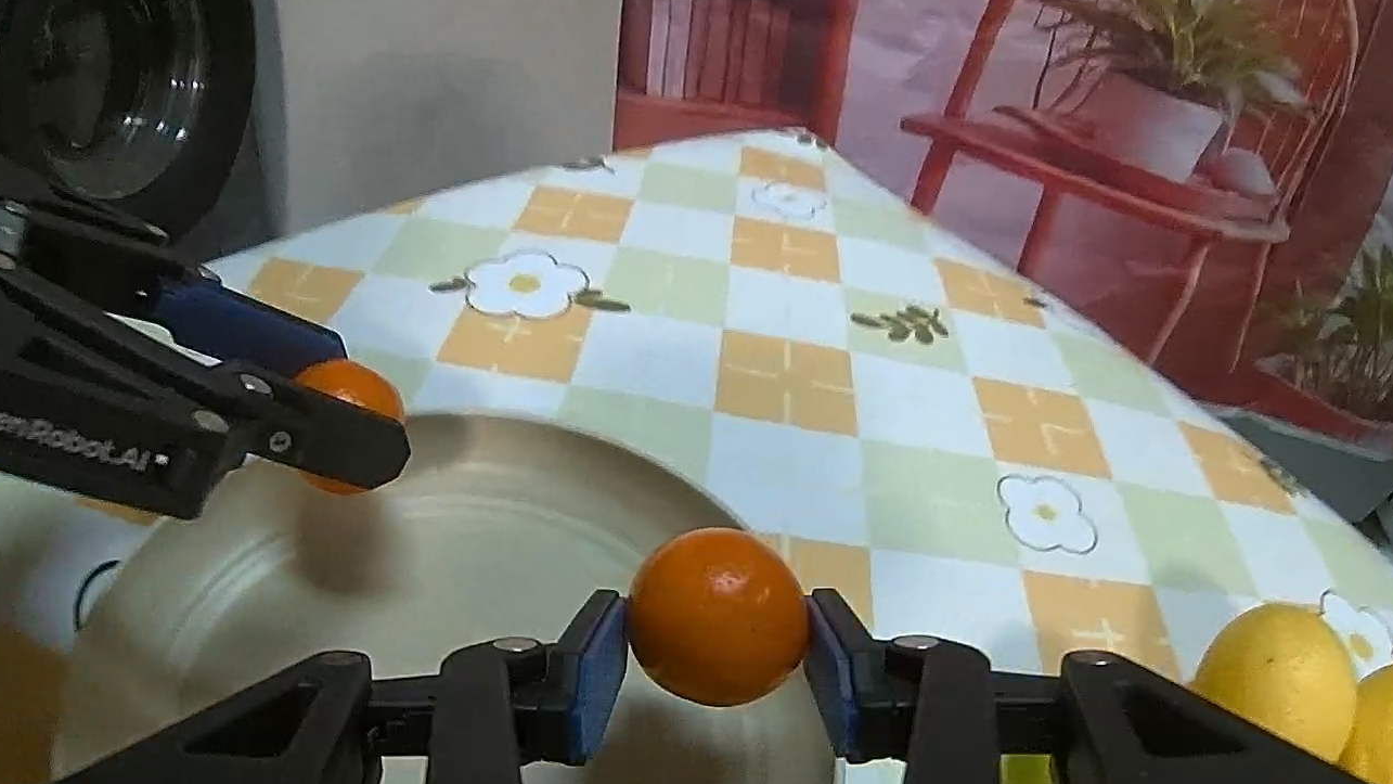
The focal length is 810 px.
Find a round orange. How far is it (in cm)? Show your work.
Position in the image: (717, 620)
Opposite edges: (652, 554), (781, 683)
Size in the image = √((781 - 652)² + (683 - 554)²) = 182 px
True size ≈ 3.1 cm
Depth = focal length · true size / size in the image = 810 · 3.1 / 182 = 13.8 cm
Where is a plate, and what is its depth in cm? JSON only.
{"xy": [506, 523], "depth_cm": 23.6}
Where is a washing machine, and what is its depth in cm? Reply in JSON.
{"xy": [78, 28], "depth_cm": 72.8}
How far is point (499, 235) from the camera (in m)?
0.386
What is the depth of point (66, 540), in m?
0.209
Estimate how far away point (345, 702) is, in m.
0.078
